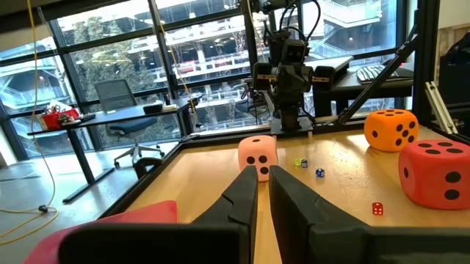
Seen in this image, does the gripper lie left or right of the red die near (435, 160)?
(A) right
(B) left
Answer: B
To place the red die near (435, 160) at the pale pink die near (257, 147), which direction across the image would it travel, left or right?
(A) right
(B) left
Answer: B
